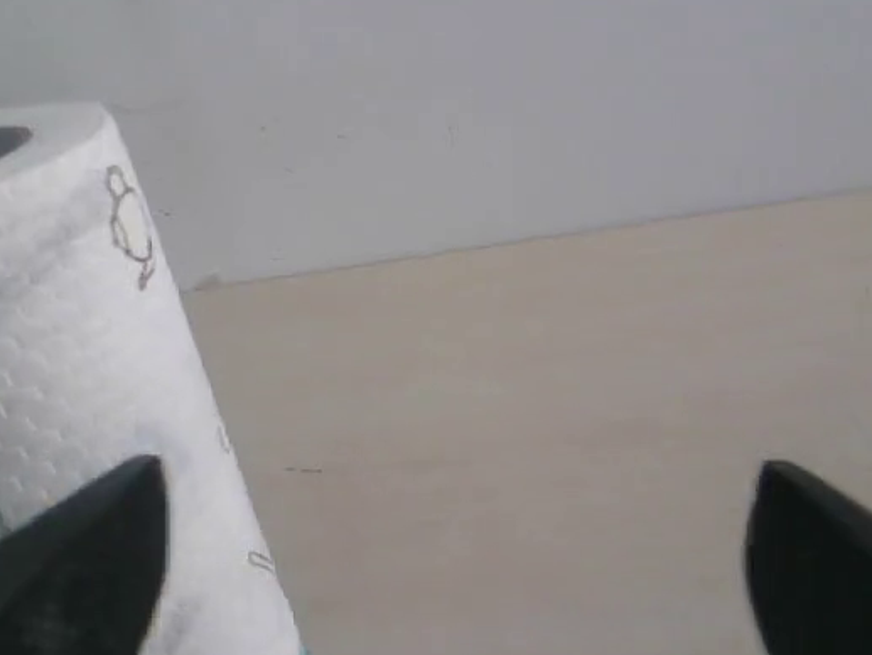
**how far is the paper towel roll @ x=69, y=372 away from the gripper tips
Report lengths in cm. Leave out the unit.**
9.4

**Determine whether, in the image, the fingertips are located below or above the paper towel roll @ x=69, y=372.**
below

